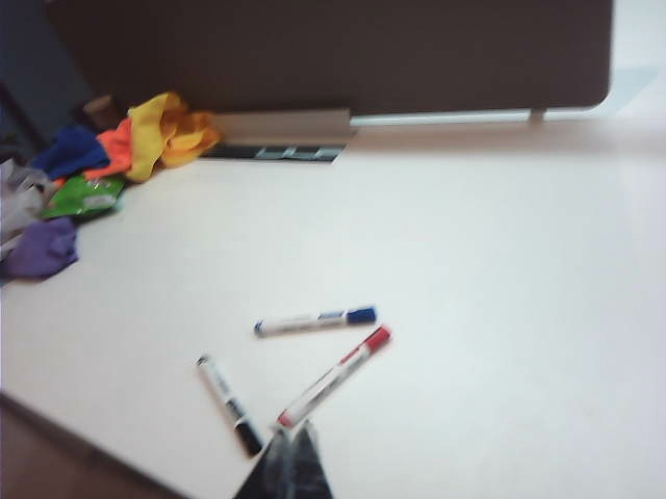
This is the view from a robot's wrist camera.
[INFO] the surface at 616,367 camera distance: 41 cm
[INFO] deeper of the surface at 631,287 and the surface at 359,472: the surface at 631,287
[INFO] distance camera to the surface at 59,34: 108 cm
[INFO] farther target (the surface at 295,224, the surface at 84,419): the surface at 295,224
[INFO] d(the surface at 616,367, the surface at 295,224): 46 cm
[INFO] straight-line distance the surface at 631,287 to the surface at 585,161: 24 cm
